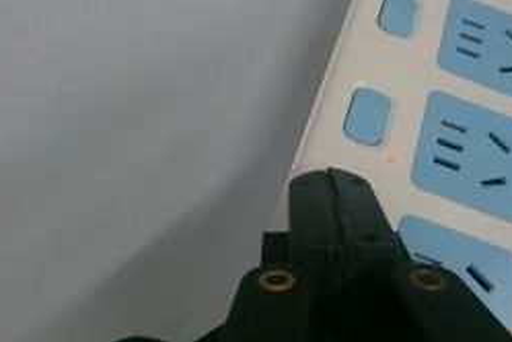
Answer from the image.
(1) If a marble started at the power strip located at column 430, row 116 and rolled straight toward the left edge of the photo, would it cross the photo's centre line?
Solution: yes
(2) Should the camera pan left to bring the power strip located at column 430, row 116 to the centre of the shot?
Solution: no
